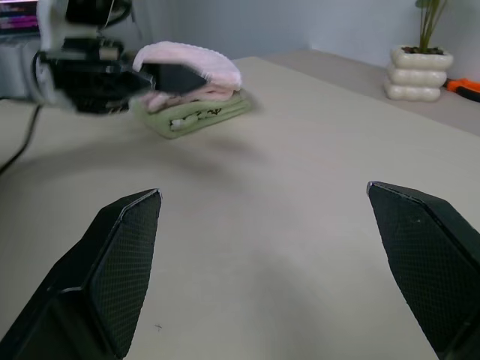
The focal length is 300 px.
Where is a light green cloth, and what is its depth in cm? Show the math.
Position in the image: (197, 115)
Endpoints: (141, 120), (243, 113)
Size in pixels = √((243 − 141)² + (120 − 113)²) = 102 px
Physical size ≈ 16.2 cm
Depth = focal length × physical size ÷ size in pixels = 300 × 16.2 ÷ 102 = 47.6 cm
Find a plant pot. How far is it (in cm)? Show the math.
Position in the image: (415, 78)
Endpoints: (414, 100), (421, 54)
Size in pixels = √((421 − 414)² + (100 − 54)²) = 47 px
Physical size ≈ 7.8 cm
Depth = focal length × physical size ÷ size in pixels = 300 × 7.8 ÷ 47 = 49.8 cm
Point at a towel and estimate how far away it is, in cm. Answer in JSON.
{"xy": [222, 75], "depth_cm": 41.9}
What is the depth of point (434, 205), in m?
0.072
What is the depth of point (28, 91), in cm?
27.0
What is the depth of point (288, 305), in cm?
20.7
